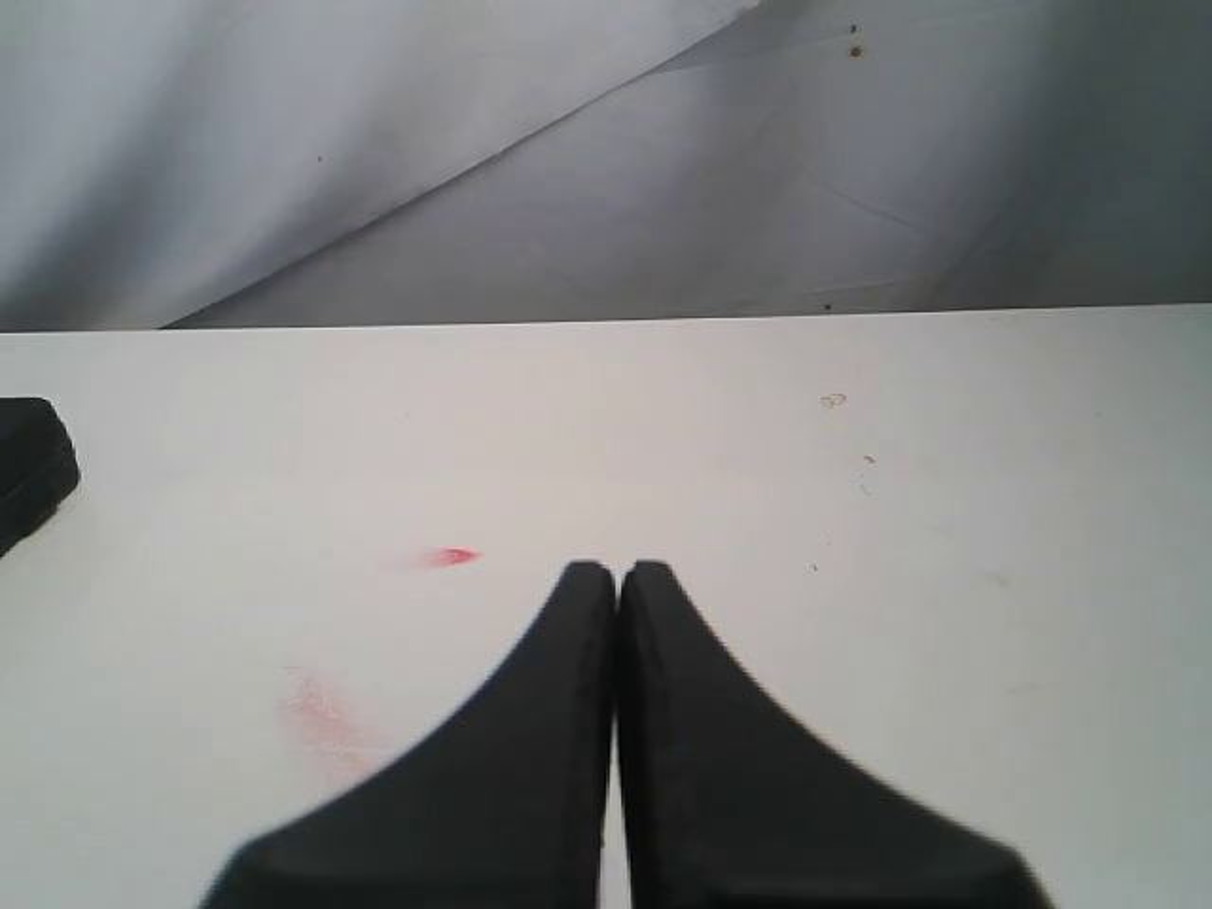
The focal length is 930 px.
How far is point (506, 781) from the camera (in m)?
0.07
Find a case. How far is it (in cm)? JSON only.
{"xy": [29, 472], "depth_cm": 47.7}
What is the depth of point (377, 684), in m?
0.39
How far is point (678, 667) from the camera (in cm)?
8.8
